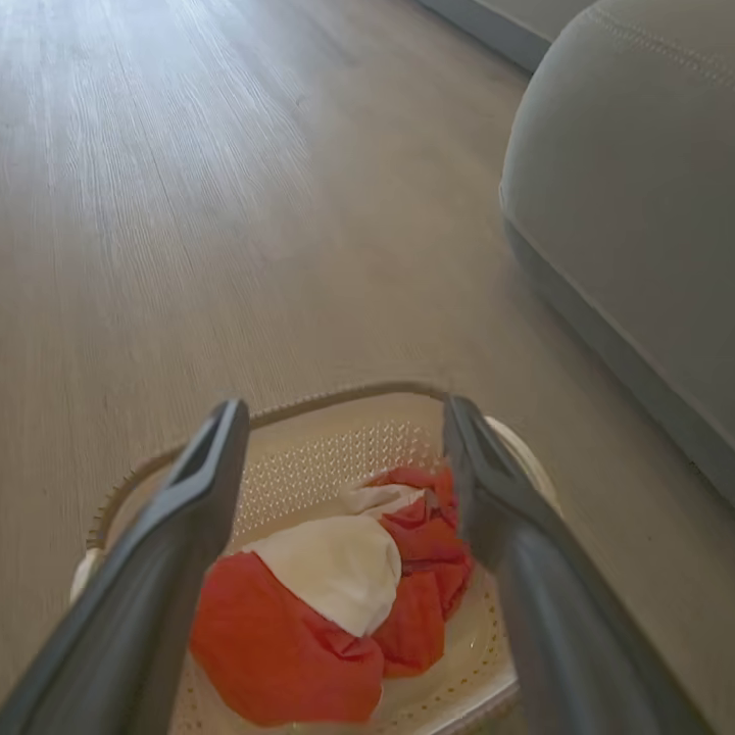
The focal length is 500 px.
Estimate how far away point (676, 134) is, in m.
0.392
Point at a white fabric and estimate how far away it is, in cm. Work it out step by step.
Pixel: (330, 557)
Endpoints: (298, 525), (390, 607)
Apparent size = √((390 - 298)² + (607 - 525)²) = 123 px
Physical size ≈ 9.5 cm
Depth = focal length × physical size / apparent size = 500 × 9.5 / 123 = 38.6 cm
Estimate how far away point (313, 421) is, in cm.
40.9
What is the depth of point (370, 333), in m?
0.644
